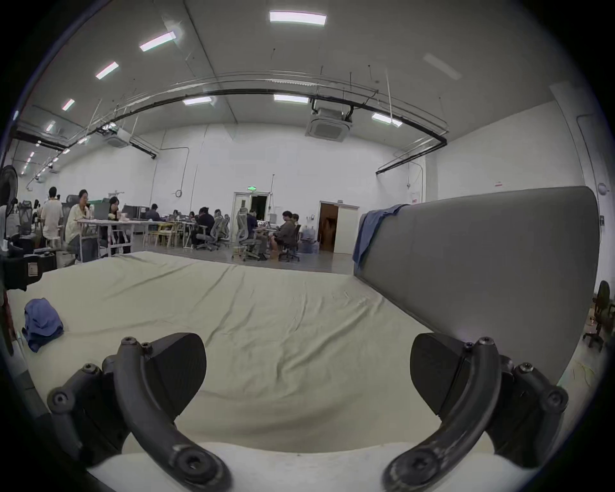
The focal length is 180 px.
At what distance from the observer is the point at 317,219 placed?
24.078 ft

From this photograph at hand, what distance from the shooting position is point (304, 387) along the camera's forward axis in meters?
0.309

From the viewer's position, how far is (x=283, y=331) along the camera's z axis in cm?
53.4

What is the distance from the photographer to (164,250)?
3731 millimetres

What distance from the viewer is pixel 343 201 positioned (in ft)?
24.240

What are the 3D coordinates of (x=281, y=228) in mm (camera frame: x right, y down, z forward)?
(-651, -439, 4482)

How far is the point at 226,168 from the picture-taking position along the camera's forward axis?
264.11 inches

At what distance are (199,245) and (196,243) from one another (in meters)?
0.113

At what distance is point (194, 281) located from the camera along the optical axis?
84.0cm

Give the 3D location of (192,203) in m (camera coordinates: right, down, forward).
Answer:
(-4.883, -1.832, 6.649)

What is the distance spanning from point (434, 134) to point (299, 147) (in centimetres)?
528.5

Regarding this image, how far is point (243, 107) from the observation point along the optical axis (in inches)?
213.58

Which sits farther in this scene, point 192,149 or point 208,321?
point 192,149

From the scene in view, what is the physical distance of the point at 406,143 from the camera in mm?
6607

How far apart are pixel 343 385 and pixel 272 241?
425.5 cm

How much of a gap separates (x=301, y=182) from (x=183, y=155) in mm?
5652

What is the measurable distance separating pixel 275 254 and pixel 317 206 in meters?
3.596

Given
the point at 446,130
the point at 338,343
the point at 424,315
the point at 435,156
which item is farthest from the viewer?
the point at 435,156

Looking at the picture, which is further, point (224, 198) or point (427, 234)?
point (224, 198)

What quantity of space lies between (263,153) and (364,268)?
726.5 centimetres

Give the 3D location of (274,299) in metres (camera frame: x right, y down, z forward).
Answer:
(-0.150, 0.240, 0.786)

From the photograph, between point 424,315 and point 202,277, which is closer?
point 424,315

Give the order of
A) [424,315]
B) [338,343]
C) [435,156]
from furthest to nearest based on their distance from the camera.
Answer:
[435,156]
[424,315]
[338,343]
